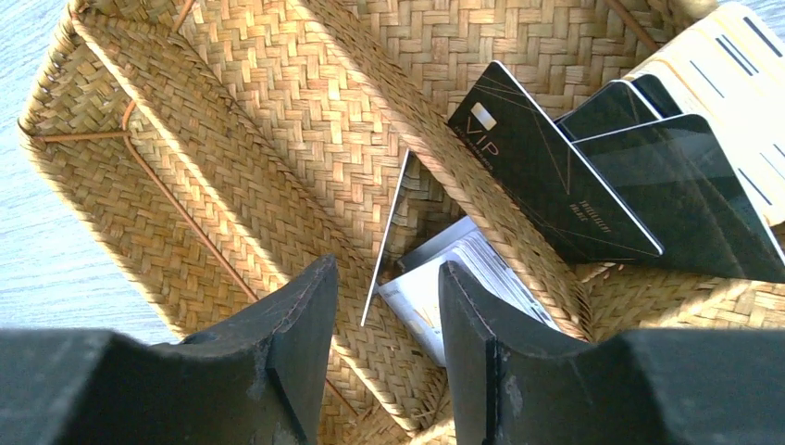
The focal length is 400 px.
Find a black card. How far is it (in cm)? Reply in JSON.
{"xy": [592, 229], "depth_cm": 14.9}
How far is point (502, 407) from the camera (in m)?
0.062
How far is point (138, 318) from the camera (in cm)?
32.4
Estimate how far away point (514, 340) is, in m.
0.076
